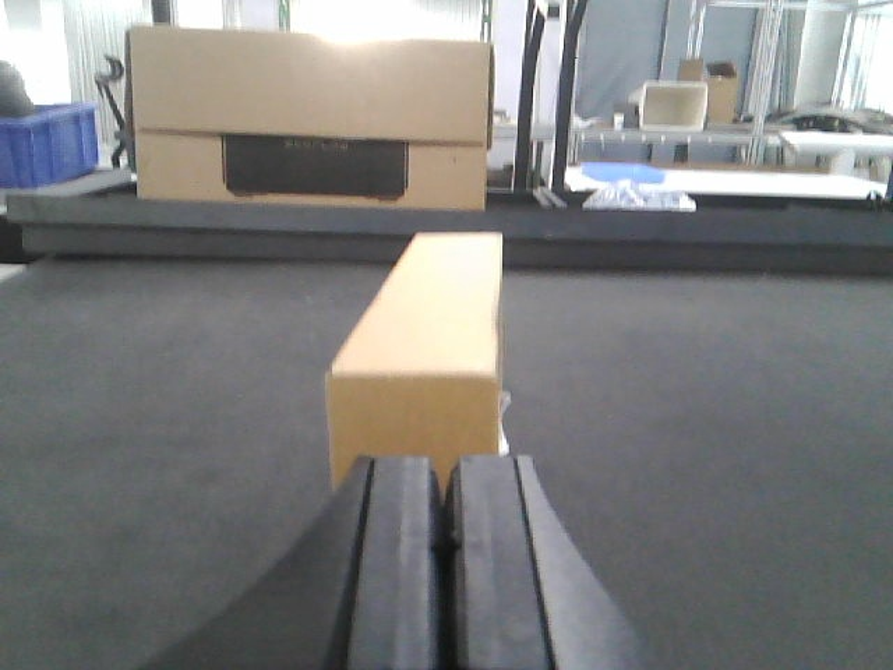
**Actual length of the dark printed panel, please.
A. 25 centimeters
B. 15 centimeters
C. 6 centimeters
D. 10 centimeters**
A

**Do you know how wide the dark printed panel is?
A. 7 centimeters
B. 23 centimeters
C. 41 centimeters
D. 13 centimeters**
A

**dist the package to the dark printed panel?
A. 49 centimeters
B. 75 centimeters**
B

